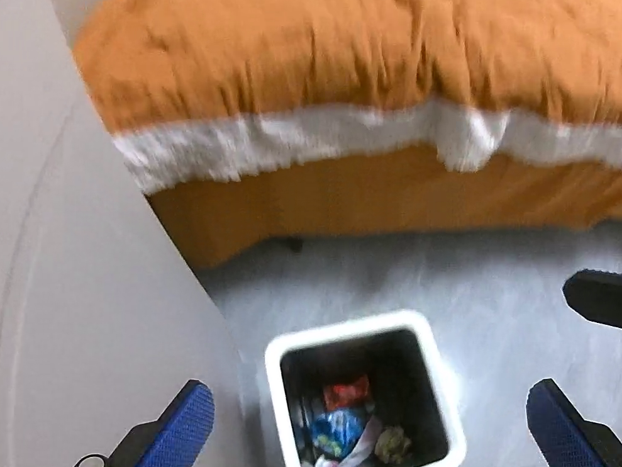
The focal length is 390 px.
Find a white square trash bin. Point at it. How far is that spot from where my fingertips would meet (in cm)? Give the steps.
Where the fingertips would meet: pixel (365, 381), depth: about 13.1 cm
White square trash bin: pixel (391, 349), depth: about 57.0 cm
Forward = object depth - fingertip depth = 57.0 - 13.1 = 43.9 cm
Right of the fingertips: about 3.8 cm
Down from the fingertips: about 6.8 cm
Total distance = sqrt(forward^2 + right^2 + down^2) = sqrt(43.9^2 + 3.8^2 + 6.8^2) = 44.6 cm
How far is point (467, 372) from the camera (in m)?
0.77
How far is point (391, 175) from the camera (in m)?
0.60
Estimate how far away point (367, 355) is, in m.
0.57
